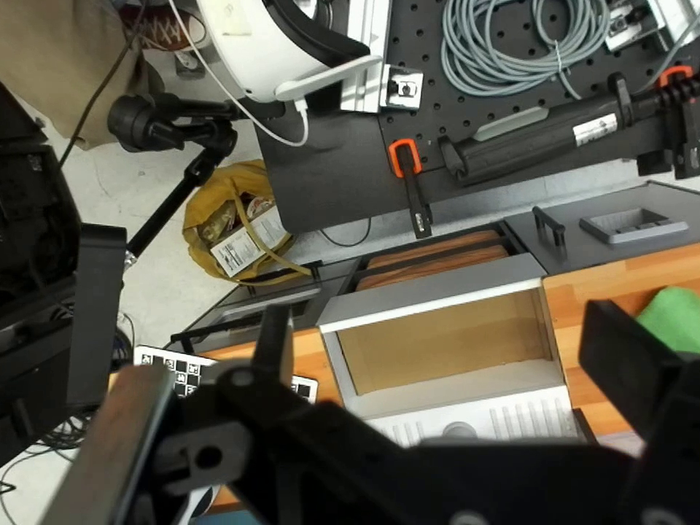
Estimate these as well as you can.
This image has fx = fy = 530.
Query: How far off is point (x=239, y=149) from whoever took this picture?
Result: 55 inches from the camera.
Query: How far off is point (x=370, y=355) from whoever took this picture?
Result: 36 inches from the camera.
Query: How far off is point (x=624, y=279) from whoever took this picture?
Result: 28 inches from the camera.
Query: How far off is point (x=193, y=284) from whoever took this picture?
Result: 59 inches from the camera.
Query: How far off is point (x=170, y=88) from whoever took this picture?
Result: 56 inches from the camera.
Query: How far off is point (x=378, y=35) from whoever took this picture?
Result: 22 inches from the camera.
